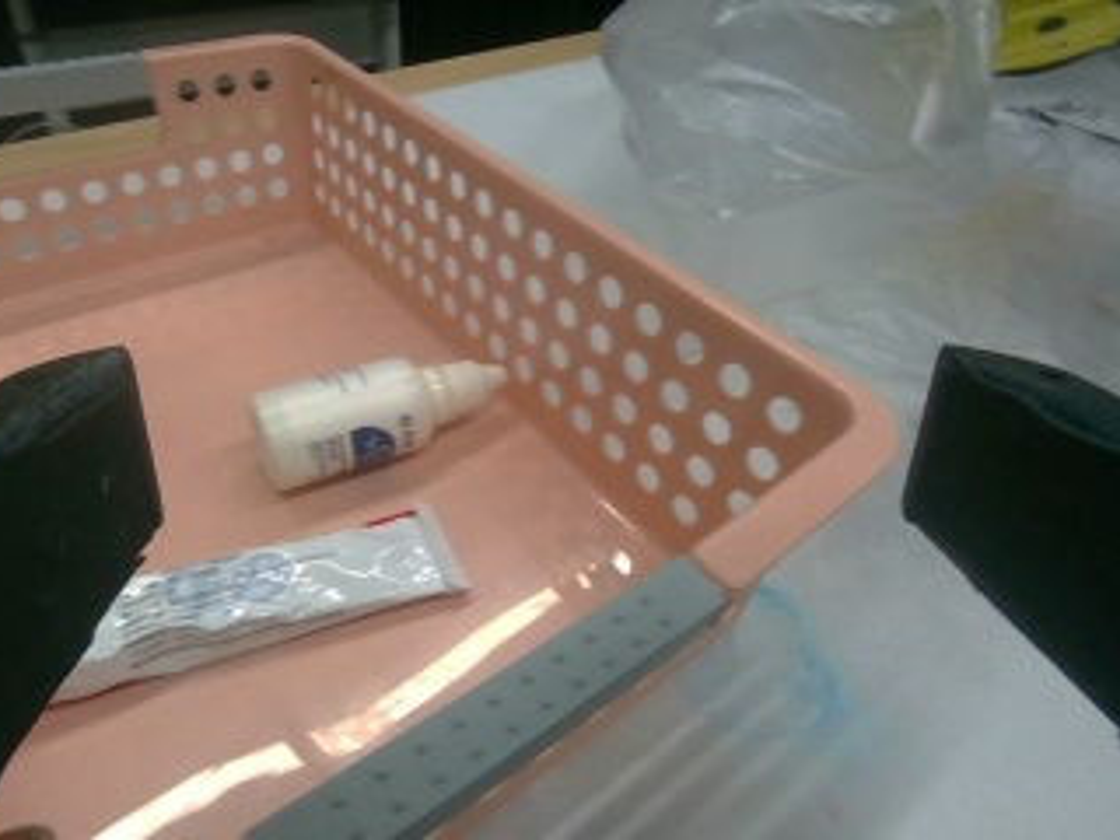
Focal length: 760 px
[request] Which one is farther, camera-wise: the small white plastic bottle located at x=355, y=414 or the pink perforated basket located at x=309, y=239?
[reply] the pink perforated basket
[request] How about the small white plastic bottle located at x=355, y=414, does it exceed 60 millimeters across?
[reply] no
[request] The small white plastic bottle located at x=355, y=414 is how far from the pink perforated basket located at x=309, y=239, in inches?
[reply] 6.0 inches
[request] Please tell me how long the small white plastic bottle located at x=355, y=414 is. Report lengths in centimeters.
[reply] 8.3 centimeters
